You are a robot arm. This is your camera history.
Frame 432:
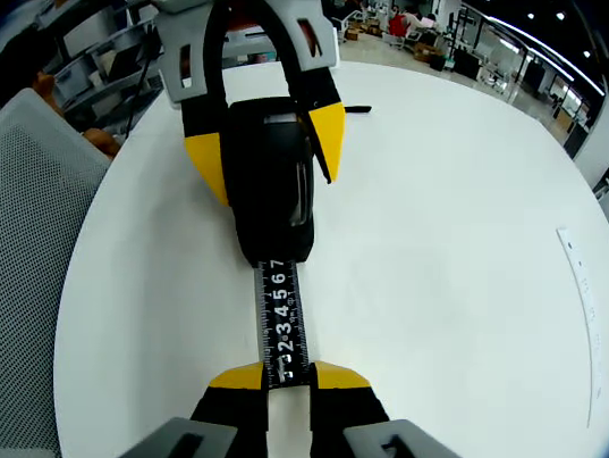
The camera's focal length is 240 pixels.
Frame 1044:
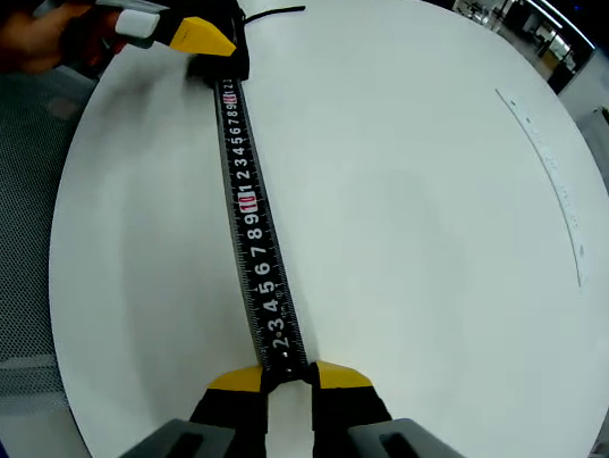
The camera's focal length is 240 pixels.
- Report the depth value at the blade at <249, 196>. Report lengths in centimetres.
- About 12.9 cm
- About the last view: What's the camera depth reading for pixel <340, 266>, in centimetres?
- About 13.7 cm
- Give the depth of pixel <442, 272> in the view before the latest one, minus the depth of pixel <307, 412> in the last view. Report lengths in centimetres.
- 4.4 cm
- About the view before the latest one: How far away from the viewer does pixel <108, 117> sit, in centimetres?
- About 107.6 cm
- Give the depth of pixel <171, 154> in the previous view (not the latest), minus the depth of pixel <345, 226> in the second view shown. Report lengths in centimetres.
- 8.0 cm
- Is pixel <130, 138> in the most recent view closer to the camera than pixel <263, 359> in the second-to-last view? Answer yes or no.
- No
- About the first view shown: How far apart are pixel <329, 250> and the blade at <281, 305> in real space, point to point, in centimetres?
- About 5.3 cm
